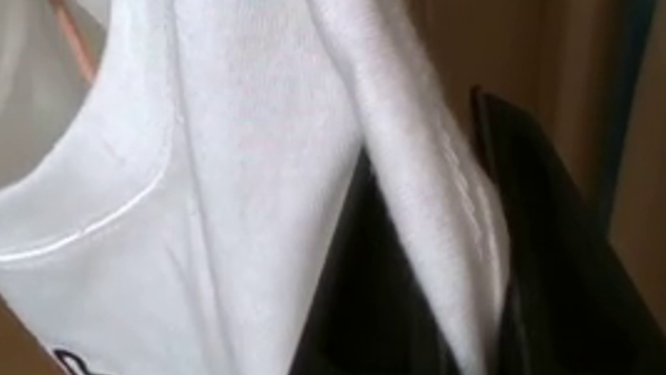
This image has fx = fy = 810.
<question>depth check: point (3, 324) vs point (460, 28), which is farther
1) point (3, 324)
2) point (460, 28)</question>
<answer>1) point (3, 324)</answer>
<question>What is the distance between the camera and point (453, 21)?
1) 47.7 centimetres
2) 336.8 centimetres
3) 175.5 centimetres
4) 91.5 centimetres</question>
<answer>4) 91.5 centimetres</answer>
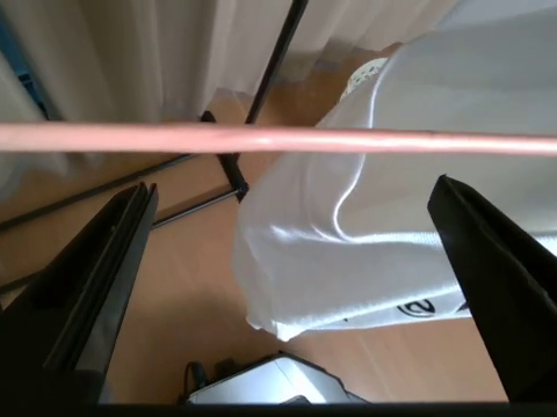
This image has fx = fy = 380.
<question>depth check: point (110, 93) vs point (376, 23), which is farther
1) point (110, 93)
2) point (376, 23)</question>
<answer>2) point (376, 23)</answer>
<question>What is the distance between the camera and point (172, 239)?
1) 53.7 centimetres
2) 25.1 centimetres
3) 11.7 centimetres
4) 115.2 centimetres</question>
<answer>4) 115.2 centimetres</answer>
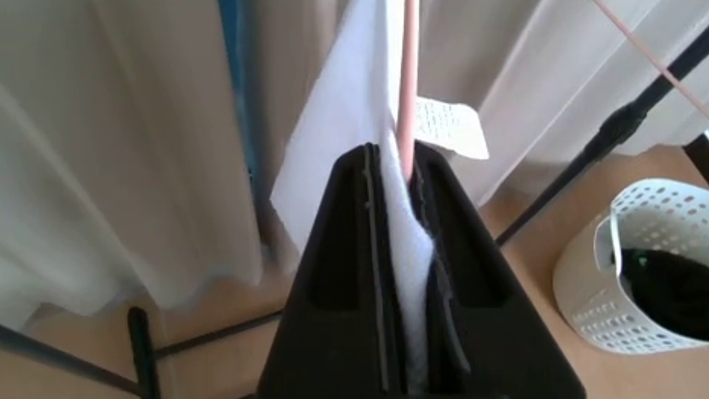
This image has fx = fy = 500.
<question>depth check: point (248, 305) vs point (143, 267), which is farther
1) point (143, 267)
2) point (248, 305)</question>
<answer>2) point (248, 305)</answer>
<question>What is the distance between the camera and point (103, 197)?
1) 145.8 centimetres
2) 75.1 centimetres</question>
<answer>2) 75.1 centimetres</answer>
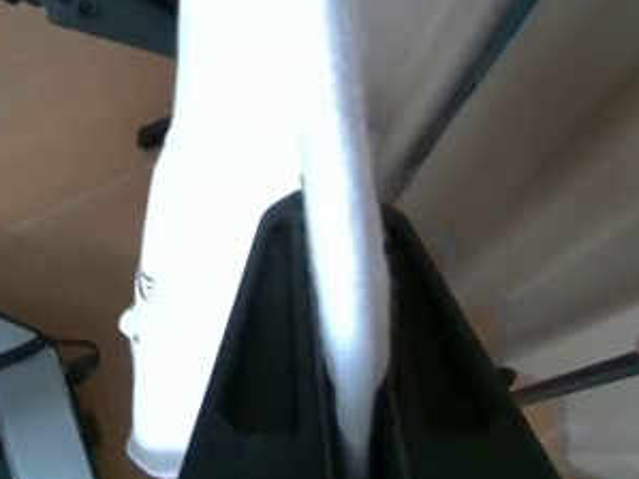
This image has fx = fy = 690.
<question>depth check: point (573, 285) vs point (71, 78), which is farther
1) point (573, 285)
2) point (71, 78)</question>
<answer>2) point (71, 78)</answer>
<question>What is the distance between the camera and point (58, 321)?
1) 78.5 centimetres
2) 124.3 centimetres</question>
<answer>2) 124.3 centimetres</answer>
